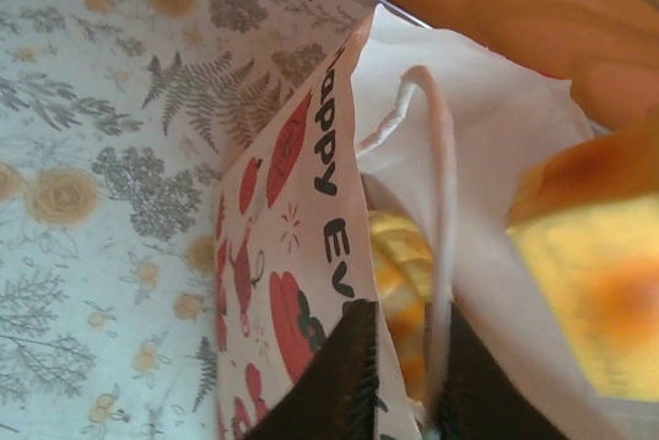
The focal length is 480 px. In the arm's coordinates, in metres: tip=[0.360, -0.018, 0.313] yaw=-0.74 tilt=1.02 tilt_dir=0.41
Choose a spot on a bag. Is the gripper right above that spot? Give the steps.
Bag: pixel (292, 257)
Going straight down, the gripper lands at: (158, 358)
Error right in the picture ≈ 0.014 m
Error up in the picture ≈ 0.033 m
Picture right, in the arm's axes = (cos(yaw), sin(yaw)) = (cos(-0.74), sin(-0.74)) = (0.738, -0.674)
Picture up, in the arm's axes = (-sin(yaw), cos(yaw)) = (0.674, 0.738)
Move = error right × picture right + error up × picture up = 0.014 × (0.738, -0.674) + 0.033 × (0.674, 0.738) = (0.033, 0.015) m
New position = tip + move = (0.360, -0.018) + (0.033, 0.015) = (0.393, -0.003) m
Length of the move = √(0.033² + 0.015²) = 0.036 m
Lined up (within 0.02 m)? 0.036 ≥ 0.02, so no
